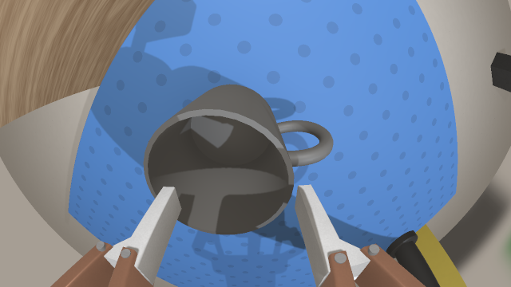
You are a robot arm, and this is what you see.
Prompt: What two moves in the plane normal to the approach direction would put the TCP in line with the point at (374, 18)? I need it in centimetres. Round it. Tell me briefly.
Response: Shift it 14 centimetres to the right and 14 centimetres up.

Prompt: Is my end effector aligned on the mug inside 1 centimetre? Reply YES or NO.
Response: NO

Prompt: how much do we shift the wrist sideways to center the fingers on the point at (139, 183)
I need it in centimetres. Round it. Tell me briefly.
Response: Estimate: 14 centimetres to the left.

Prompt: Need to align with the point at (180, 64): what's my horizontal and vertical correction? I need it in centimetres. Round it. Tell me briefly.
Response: Slide 6 centimetres to the left and 8 centimetres up.

